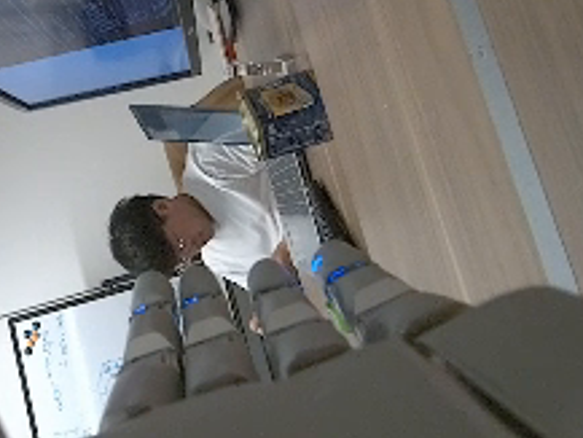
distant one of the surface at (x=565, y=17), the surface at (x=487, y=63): the surface at (x=487, y=63)
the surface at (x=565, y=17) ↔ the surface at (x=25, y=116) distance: 2.387 m
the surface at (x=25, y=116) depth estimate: 2.293 m
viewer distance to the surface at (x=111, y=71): 0.975 m
